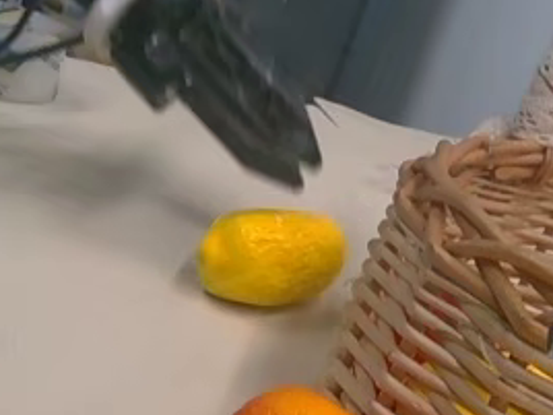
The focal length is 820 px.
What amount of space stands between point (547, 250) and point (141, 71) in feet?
0.597

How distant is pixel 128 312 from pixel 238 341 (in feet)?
0.145

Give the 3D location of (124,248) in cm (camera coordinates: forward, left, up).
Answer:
(36.3, 6.8, -1.8)

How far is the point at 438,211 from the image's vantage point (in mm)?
223

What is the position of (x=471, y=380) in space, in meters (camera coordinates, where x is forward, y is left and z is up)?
(0.196, -0.046, -0.041)

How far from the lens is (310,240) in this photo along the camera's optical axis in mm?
338

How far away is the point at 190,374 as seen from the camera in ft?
0.942

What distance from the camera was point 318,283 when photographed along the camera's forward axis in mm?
342

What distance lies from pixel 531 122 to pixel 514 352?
0.150 meters

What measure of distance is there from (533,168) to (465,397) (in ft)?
0.480

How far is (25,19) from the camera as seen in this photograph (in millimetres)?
422

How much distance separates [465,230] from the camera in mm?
210

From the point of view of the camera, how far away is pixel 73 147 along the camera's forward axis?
0.467 metres

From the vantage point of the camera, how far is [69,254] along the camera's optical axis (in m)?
0.342

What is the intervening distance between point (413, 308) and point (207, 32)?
0.167 meters

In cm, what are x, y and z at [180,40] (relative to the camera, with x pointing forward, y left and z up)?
(33.5, 3.9, 6.7)

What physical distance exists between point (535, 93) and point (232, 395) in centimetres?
15.6

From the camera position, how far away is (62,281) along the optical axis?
0.320 meters
